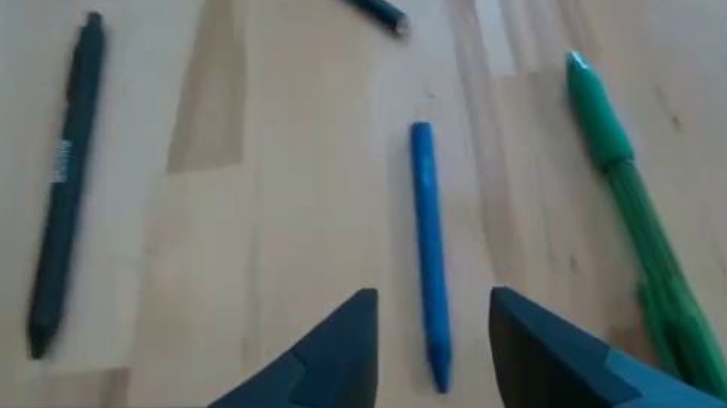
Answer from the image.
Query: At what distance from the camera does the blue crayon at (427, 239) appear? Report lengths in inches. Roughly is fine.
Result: 6 inches
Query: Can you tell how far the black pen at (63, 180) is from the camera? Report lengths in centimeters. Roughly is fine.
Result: 19 centimeters
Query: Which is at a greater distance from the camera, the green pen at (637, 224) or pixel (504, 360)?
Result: The green pen at (637, 224)
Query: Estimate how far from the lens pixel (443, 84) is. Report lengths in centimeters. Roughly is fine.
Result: 18 centimeters
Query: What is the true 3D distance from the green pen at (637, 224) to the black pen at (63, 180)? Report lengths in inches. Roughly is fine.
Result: 8 inches
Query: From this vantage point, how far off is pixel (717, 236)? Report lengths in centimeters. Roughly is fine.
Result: 14 centimeters
